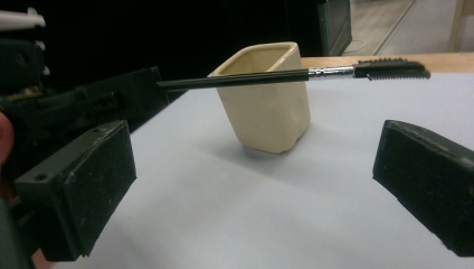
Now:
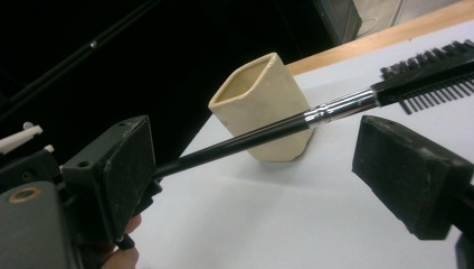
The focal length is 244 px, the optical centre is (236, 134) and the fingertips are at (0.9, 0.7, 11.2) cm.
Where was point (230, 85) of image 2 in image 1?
[238, 61]
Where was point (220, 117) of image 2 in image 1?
[221, 91]
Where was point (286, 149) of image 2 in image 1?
[278, 141]
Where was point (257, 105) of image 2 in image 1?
[265, 91]
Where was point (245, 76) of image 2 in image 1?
[254, 57]
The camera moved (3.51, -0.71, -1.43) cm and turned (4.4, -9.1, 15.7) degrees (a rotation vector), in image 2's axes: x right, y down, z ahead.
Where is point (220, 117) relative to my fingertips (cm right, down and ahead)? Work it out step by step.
In image 1: (221, 91)
Lens distortion: small
With the camera's turn undone = (221, 91) rotated by (-4.4, 9.1, -15.7) degrees = (251, 110)
Parallax in x = 251 - 220 = 31 px
Pixels from centre = 251 - 236 = 15 px
Depth = (focal length * move right - pixels from centre * move ahead) / parallax = (244 * 3.51 - 15 * (-1.43)) / 31 = (856.44 - (-21.45)) / 31 = 877.89 / 31 = 28.3 cm
Right of the camera = (x - centre x) * depth / focal length = (220 - 236) * 28.3 / 244 = -1.9 cm
Down from the camera = (y - centre y) * depth / focal length = (117 - 134) * 28.3 / 244 = -2.0 cm
From the fingertips = (right, down, depth) - fingertips = (-1.9, -2.0, 28.3) - (0.9, 0.7, 11.2) = (-2.8, -2.7, 17.1) cm
If I closed now, would that point be between the fingertips? no
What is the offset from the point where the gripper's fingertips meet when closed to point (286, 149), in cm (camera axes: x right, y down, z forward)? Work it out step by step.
In image 1: (278, 141)
Lens distortion: small
With the camera's turn undone = (278, 141) rotated by (-4.4, 9.1, -15.7) degrees = (322, 143)
Parallax in x = 322 - 286 = 36 px
Pixels from centre = 322 - 236 = 86 px
Depth = (focal length * move right - pixels from centre * move ahead) / parallax = (244 * 3.51 - 86 * (-1.43)) / 36 = (856.44 - (-122.98)) / 36 = 979.42 / 36 = 27.2 cm
Right of the camera = (x - centre x) * depth / focal length = (286 - 236) * 27.2 / 244 = 5.6 cm
Down from the camera = (y - centre y) * depth / focal length = (149 - 134) * 27.2 / 244 = 1.7 cm
From the fingertips = (right, down, depth) - fingertips = (5.6, 1.7, 27.2) - (0.9, 0.7, 11.2) = (4.7, 1.0, 16.0) cm
If I closed now, would that point be between the fingertips? no
